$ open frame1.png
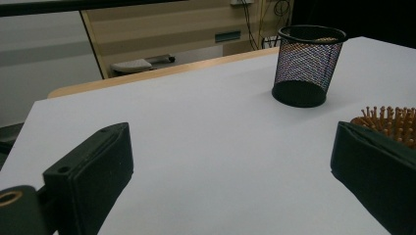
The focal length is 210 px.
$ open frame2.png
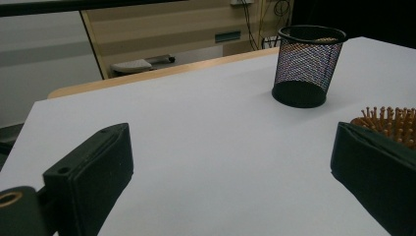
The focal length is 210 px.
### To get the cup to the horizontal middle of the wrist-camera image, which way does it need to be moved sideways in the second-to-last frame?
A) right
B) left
B

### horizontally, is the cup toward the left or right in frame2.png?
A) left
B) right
B

